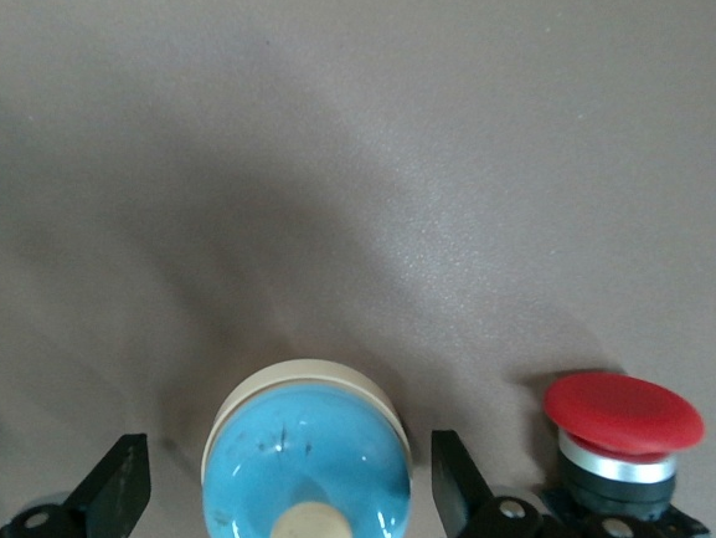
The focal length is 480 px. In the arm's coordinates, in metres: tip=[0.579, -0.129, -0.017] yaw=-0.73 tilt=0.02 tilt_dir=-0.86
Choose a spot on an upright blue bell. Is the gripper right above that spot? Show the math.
Upright blue bell: at (305, 461)
Where the gripper would land: (290, 440)
Error right in the picture ~ 0.005 m
Error up in the picture ~ 0.015 m, ignoring height (the point only appears below the landing spot because of the viewpoint)
Picture right, in the arm's axes = (cos(yaw), sin(yaw)) = (cos(-0.73), sin(-0.73)) = (0.745, -0.667)
Picture up, in the arm's axes = (-sin(yaw), cos(yaw)) = (0.667, 0.745)
Move = error right * picture right + error up * picture up = 0.005 * (0.745, -0.667) + 0.015 * (0.667, 0.745) = (0.014, 0.008) m
Goal = tip + move = (0.579, -0.129) + (0.014, 0.008) = (0.593, -0.121) m
Length of the move = sqrt(0.014**2 + 0.008**2) = 0.016 m
Lined up (within 0.02 m)? 0.016 < 0.02, so yes
